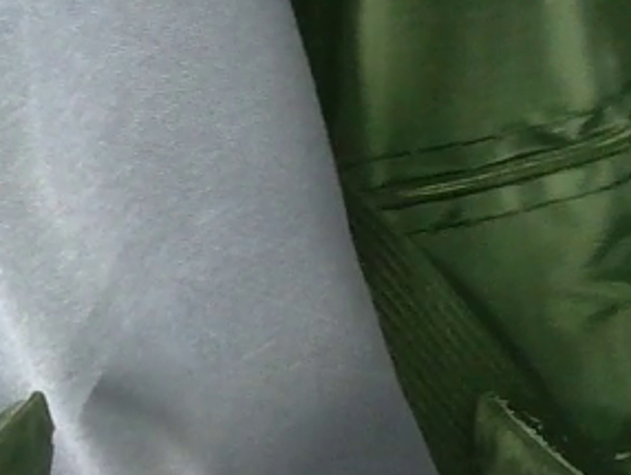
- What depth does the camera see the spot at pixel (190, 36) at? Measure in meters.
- 0.144 meters.
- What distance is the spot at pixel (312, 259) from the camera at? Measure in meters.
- 0.142 meters.
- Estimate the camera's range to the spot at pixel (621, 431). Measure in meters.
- 0.150 meters.
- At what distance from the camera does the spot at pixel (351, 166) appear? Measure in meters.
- 0.168 meters.
